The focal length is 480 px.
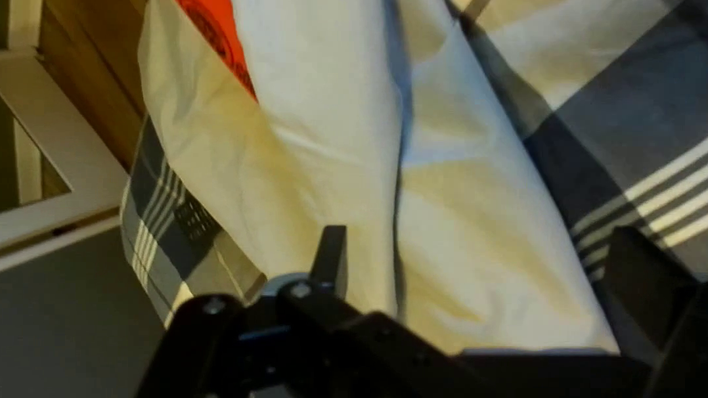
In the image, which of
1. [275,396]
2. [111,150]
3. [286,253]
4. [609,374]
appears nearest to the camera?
[609,374]

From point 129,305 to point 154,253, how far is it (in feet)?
4.438

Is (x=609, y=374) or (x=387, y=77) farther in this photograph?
(x=387, y=77)

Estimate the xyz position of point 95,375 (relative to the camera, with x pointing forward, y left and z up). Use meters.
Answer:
(1.638, 0.841, -0.576)

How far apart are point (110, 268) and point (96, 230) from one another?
7.00 inches

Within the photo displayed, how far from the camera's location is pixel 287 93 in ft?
1.024

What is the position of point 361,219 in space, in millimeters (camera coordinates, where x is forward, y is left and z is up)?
(324, -5, -13)

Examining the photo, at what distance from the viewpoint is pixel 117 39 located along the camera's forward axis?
1850mm

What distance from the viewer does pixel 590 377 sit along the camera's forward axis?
87 millimetres

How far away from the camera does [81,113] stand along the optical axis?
7.409 ft

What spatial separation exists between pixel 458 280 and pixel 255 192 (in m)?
0.204

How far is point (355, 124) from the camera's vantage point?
0.303 meters

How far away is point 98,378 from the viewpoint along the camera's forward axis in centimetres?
163.8

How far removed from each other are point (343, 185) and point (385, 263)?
6.1 cm

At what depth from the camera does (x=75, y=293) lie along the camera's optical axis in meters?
1.778

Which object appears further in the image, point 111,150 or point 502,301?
point 111,150

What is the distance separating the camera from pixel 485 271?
0.302m

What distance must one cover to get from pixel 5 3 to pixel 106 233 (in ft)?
3.496

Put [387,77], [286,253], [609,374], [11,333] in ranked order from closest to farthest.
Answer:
[609,374], [387,77], [286,253], [11,333]

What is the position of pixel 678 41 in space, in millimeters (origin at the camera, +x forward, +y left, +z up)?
(226, -159, 77)

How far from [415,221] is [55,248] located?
191.0 cm

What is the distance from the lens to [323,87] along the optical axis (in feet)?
0.997

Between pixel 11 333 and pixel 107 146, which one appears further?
pixel 107 146
